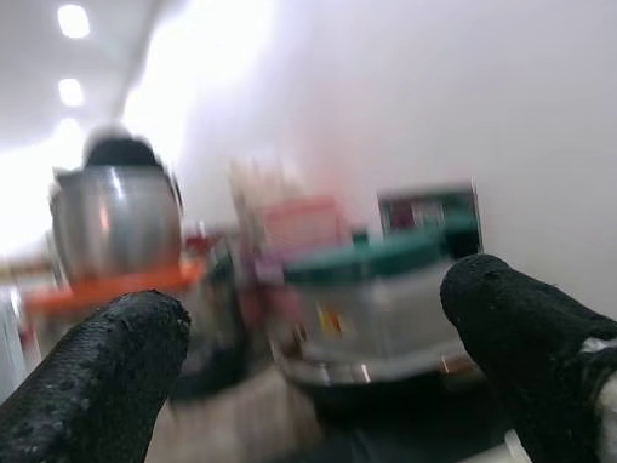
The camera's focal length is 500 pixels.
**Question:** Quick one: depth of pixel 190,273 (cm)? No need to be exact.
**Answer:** 112 centimetres

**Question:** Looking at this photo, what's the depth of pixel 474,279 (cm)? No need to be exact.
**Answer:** 10 centimetres

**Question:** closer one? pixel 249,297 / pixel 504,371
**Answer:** pixel 504,371

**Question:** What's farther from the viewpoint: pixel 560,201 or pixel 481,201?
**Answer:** pixel 481,201

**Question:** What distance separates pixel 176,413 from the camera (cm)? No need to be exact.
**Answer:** 102 centimetres

